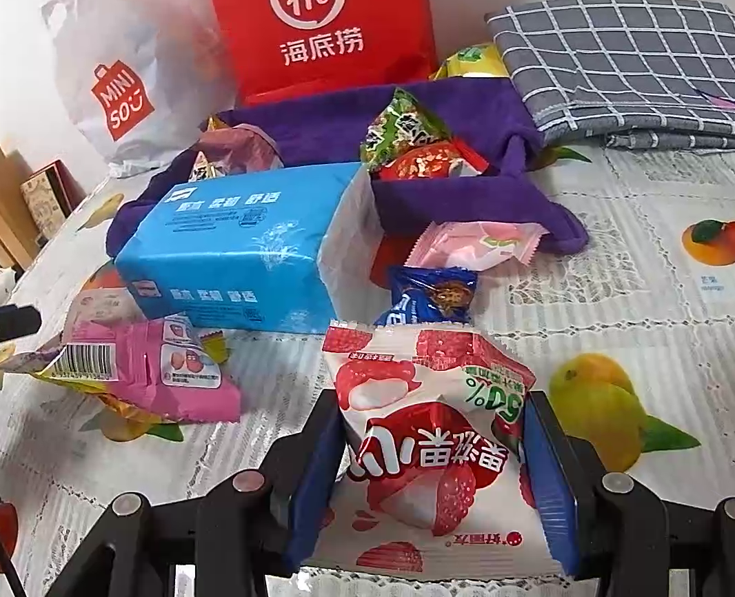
How far from the camera would you say point [545, 507] is?
Answer: 8.0 centimetres
So how far away from us is point [510, 43] in this picture?
Answer: 36.1 centimetres
Compute the depth of point [578, 138] in camera coordinates.
Answer: 31.2 centimetres
